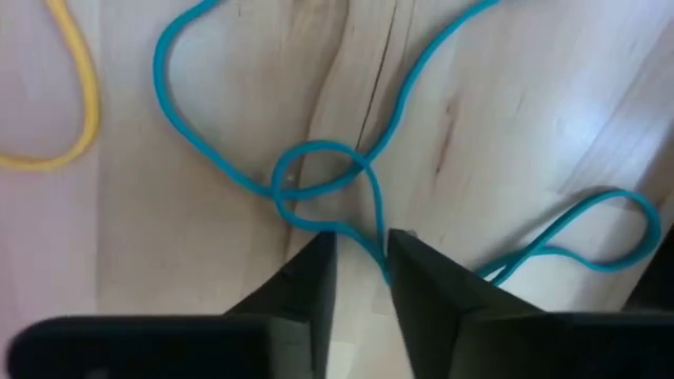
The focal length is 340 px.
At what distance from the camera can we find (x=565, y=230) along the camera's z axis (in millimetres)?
114

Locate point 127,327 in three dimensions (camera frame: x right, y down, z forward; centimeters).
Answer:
(-2.1, 1.4, 3.4)

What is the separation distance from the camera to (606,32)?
3.72 inches

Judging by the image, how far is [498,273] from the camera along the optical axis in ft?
0.38

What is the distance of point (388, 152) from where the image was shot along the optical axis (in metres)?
0.10

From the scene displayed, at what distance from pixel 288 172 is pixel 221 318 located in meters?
0.07

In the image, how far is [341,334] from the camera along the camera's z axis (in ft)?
0.39

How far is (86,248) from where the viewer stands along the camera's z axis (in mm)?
99

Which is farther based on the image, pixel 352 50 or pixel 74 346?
pixel 352 50

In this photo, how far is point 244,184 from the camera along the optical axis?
0.10 meters

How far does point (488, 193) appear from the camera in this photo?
107mm

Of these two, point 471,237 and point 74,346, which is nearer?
point 74,346

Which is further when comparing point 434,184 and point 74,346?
point 434,184

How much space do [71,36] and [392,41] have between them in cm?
7.9

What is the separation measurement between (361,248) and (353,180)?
0.075ft

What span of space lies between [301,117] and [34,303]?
0.10 m

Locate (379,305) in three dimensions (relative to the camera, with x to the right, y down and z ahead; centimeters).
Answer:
(1.4, 4.0, 11.6)

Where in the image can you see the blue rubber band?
(315,184)
